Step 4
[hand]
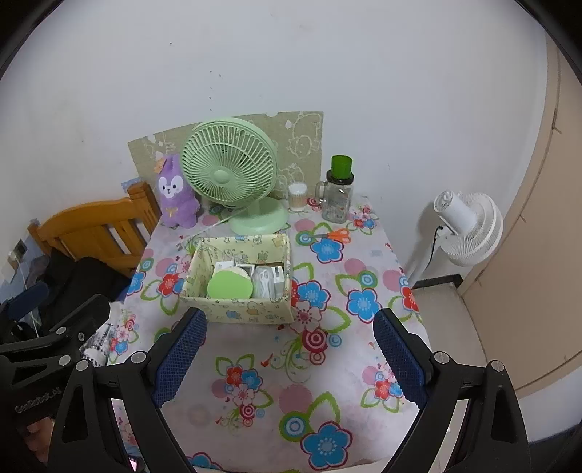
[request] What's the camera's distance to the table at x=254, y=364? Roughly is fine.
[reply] Its depth is about 372 mm.
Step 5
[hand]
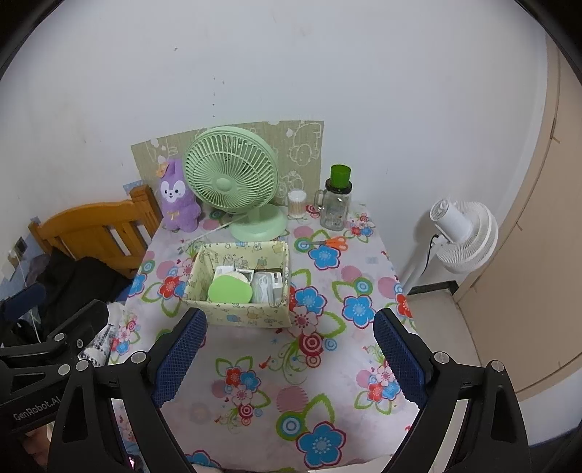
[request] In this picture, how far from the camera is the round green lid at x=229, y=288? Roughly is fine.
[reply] Depth: 452 mm.
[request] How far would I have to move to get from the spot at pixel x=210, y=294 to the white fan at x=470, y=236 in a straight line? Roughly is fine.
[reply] The distance is about 828 mm.
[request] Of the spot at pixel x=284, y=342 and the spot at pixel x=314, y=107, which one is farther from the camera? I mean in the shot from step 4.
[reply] That would be the spot at pixel x=314, y=107.
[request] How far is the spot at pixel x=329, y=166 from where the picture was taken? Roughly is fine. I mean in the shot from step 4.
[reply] Looks like 655 mm.
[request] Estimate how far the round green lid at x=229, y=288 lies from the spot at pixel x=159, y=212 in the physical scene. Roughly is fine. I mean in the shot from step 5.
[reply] About 471 mm.
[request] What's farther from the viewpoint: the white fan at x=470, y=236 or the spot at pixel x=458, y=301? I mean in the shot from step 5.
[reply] The spot at pixel x=458, y=301 is the more distant one.
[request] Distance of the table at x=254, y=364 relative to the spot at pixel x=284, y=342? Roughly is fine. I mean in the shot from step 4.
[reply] Roughly 72 mm.
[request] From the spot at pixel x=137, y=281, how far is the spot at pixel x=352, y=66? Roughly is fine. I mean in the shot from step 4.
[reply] Somewhere around 815 mm.
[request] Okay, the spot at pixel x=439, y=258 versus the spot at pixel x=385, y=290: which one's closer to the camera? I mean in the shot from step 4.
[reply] It's the spot at pixel x=385, y=290.
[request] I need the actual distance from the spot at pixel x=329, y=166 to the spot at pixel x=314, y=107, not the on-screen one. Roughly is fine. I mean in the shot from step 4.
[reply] About 195 mm, straight-line.
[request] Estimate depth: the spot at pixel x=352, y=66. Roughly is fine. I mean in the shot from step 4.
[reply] It's roughly 426 mm from the lens.
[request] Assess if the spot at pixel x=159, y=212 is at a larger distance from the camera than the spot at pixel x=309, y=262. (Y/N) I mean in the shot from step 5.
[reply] Y
